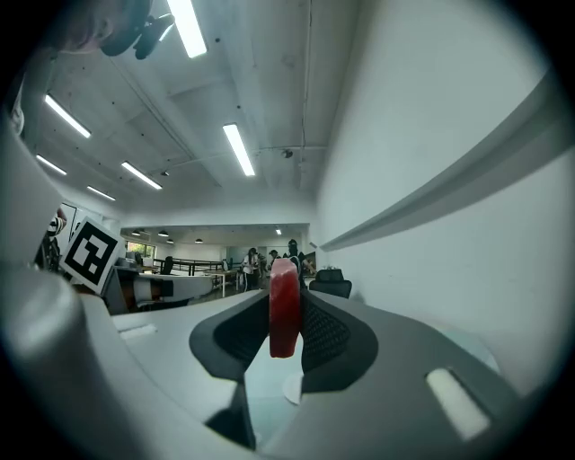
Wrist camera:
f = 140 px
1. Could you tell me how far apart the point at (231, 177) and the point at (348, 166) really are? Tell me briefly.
Roughly 3.25 metres in a straight line.
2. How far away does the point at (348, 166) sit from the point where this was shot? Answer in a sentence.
That's 1.45 metres.
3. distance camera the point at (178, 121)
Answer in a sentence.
I'd say 1.76 metres.
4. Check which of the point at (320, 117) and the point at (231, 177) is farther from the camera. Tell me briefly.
Looks like the point at (231, 177).
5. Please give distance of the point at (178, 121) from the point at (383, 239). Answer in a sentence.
The distance is about 3.69 metres.
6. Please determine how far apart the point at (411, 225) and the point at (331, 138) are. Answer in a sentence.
They're about 1.86 metres apart.
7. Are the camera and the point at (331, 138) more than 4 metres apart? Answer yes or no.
No
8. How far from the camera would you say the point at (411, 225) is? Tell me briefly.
Somewhere near 0.76 metres.
